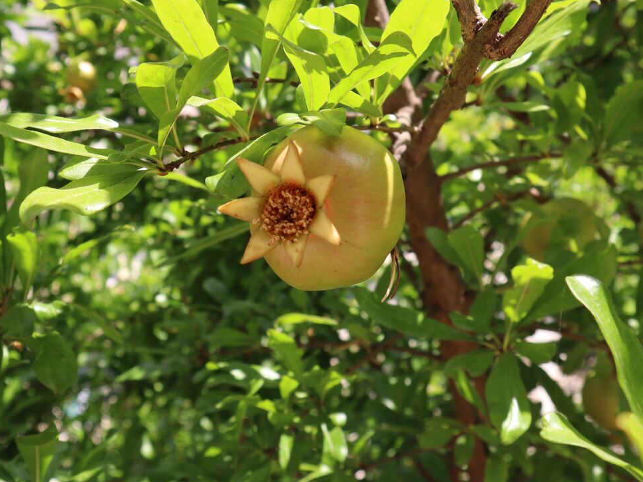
[request] Is the distance from the camera to the unripe green pomegranate @ (322,208) smaller than the distance from the camera to the tree branch @ (500,164)? Return a boolean.
[reply] True
[request] Has the thick brown branch @ (478,52) got more than 850 mm of space between it and the camera? Return a boolean.
[reply] False
[request] Which is the far one, the spot at pixel (599,391) or the spot at pixel (311,192)?
[reply] The spot at pixel (599,391).
[request] How far apart are the green leaf @ (622,352) and the tree branch @ (500,164) in real space, point to point? No need to be exact.
[reply] ~213 mm.
